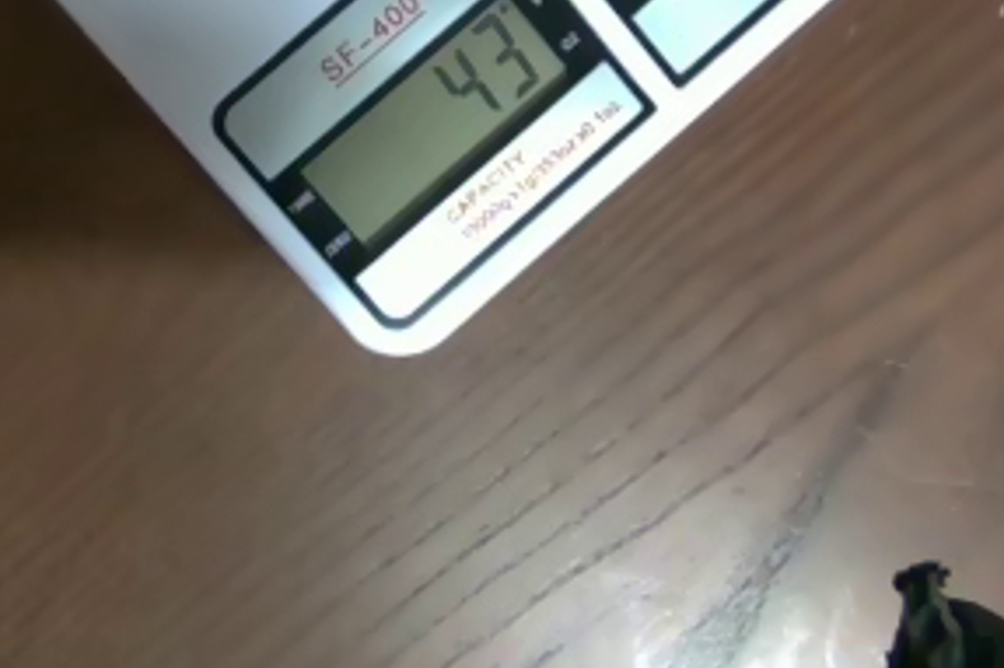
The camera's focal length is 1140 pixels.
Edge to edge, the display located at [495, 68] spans 1.9 cm.
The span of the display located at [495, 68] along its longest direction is 5.1 cm.
